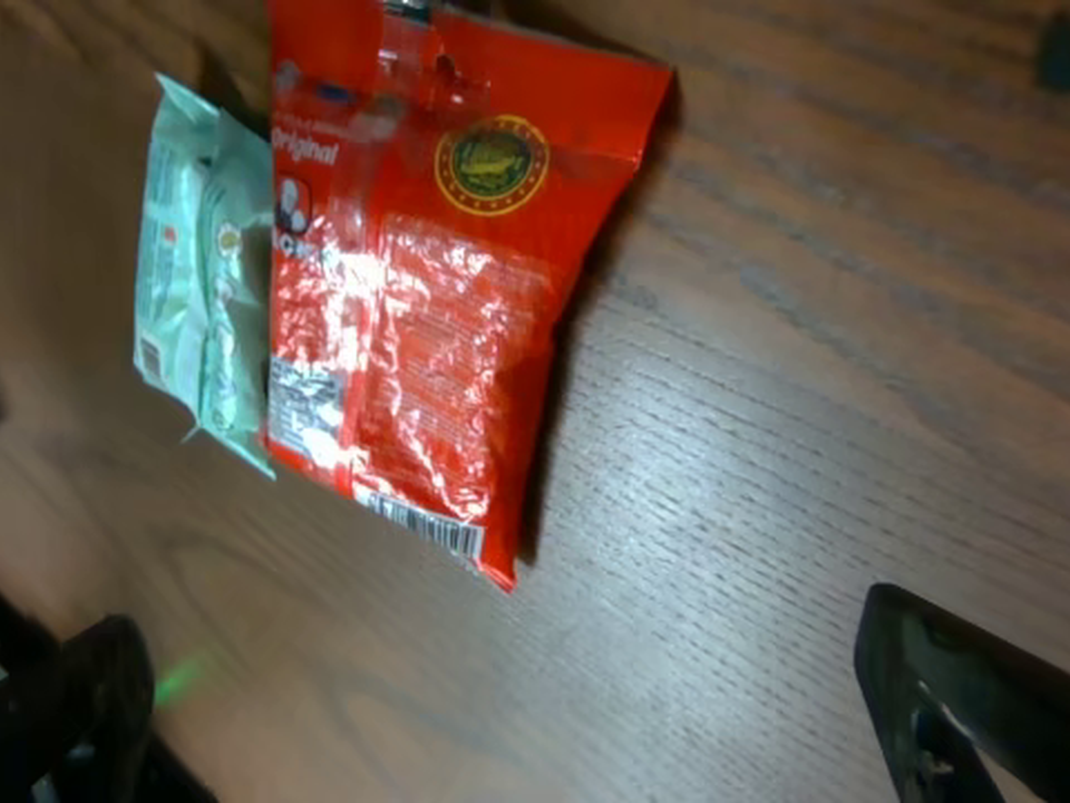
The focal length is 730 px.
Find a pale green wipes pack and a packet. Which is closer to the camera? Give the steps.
Pale green wipes pack: at (206, 235), depth ≈ 24.0 cm
Packet: at (462, 126), depth ≈ 18.7 cm
Compare the depths: 18.7 < 24.0
Answer: packet
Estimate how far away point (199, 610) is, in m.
0.372
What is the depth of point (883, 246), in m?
0.165
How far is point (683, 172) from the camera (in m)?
0.184
